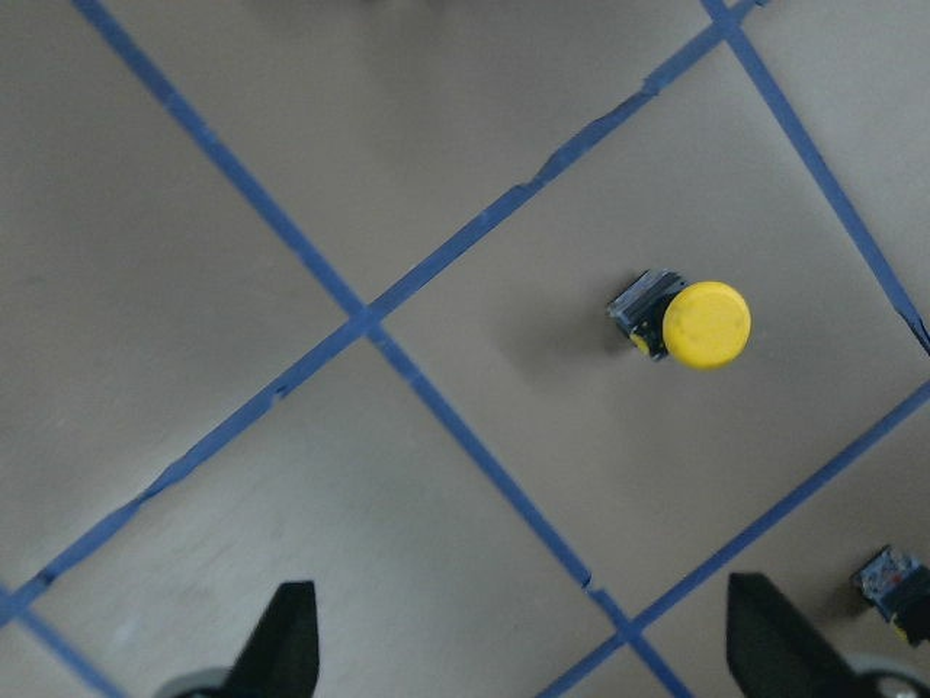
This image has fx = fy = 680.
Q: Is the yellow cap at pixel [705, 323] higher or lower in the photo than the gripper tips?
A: Higher.
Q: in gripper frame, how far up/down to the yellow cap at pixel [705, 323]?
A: 5.4 cm up.
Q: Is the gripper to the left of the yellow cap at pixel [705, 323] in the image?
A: Yes.
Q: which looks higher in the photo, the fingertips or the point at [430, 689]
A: The fingertips.
